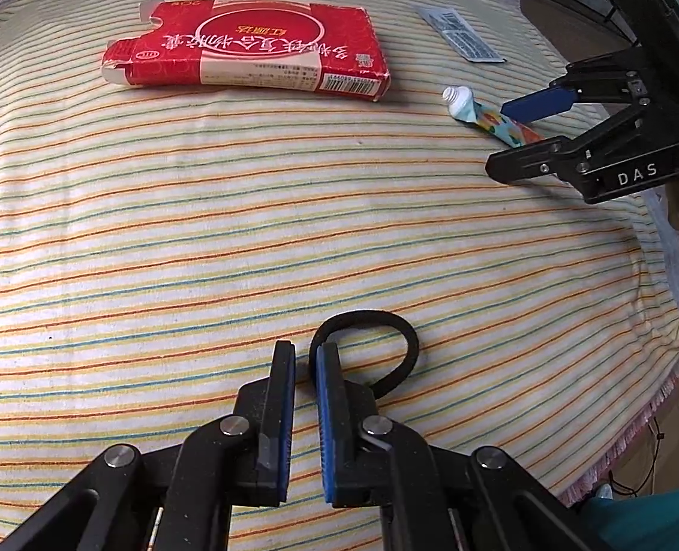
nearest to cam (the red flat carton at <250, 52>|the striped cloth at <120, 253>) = striped cloth
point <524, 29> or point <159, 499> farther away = point <524, 29>
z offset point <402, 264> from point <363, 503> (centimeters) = 9
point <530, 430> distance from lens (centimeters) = 15
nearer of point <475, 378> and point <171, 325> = point <171, 325>
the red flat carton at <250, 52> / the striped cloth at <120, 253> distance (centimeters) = 11
